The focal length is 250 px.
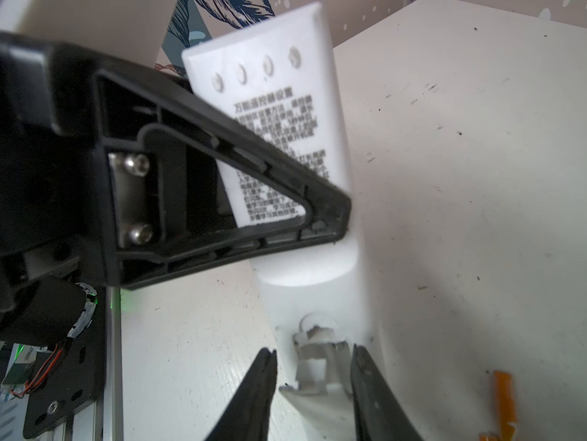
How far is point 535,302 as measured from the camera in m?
0.180

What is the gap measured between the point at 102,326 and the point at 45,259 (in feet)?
0.879

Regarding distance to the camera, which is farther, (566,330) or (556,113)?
(556,113)

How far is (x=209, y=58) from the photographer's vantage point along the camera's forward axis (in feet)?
0.259

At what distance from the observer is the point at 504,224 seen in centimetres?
21.6

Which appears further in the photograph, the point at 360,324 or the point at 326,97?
the point at 360,324

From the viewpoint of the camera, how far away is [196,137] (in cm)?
7.5

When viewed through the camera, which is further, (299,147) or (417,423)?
(417,423)

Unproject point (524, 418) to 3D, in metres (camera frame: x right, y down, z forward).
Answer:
(0.152, 0.121, 0.152)

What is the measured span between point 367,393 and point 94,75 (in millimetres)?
107

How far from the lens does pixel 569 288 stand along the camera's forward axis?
177 mm

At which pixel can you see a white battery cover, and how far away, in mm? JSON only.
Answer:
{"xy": [328, 415], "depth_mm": 107}

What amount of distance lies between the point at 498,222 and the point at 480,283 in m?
0.063

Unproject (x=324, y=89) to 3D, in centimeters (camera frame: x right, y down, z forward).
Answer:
(1.0, -3.8, 7.5)

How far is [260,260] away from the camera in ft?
0.327

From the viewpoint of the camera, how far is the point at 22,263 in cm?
7.7

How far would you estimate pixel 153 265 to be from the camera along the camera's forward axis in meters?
0.091

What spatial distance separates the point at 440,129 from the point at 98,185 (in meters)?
0.342
